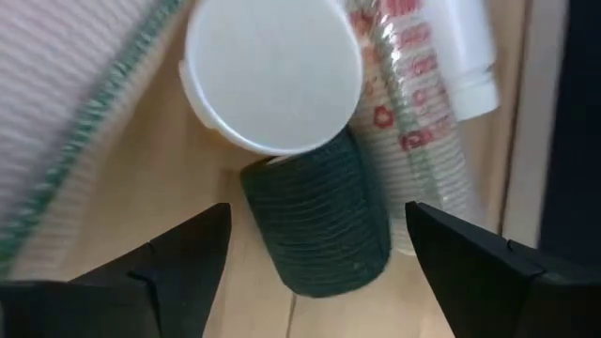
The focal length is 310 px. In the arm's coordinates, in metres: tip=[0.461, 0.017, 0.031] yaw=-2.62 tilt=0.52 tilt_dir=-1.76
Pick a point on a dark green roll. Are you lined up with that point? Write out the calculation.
Dark green roll: at (319, 234)
Spot straight below the gripper: (329, 219)
Gap right in the picture ~ -0.005 m
Gap up in the picture ~ -0.005 m
Picture right, in the arm's axes = (cos(yaw), sin(yaw)) = (cos(-2.62), sin(-2.62)) = (-0.867, -0.498)
Picture up, in the arm's axes = (-sin(yaw), cos(yaw)) = (0.498, -0.867)
Move = gap right * picture right + gap up * picture up = -0.005 * (-0.867, -0.498) + (-0.005) * (0.498, -0.867) = (0.002, 0.007) m
Goal = tip + move = (0.461, 0.017) + (0.002, 0.007) = (0.463, 0.024) m
Length of the move = sqrt(0.002**2 + 0.007**2) = 0.007 m
Lined up (within 0.02 m)? 0.007 < 0.02, so yes
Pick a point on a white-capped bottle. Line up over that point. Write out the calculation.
White-capped bottle: at (272, 76)
Spot straight below the gripper: (329, 219)
Gap right in the picture ~ -0.029 m
Gap up in the picture ~ 0.038 m
Picture right, in the arm's axes = (cos(yaw), sin(yaw)) = (cos(-2.62), sin(-2.62)) = (-0.867, -0.498)
Picture up, in the arm's axes = (-sin(yaw), cos(yaw)) = (0.498, -0.867)
Move = gap right * picture right + gap up * picture up = -0.029 * (-0.867, -0.498) + 0.038 * (0.498, -0.867) = (0.044, -0.019) m
Goal = tip + move = (0.461, 0.017) + (0.044, -0.019) = (0.505, -0.002) m
Length of the move = sqrt(0.044**2 + (-0.019)**2) = 0.048 m
Lined up to begin with (within 0.02 m)? 0.048 >= 0.02, so no
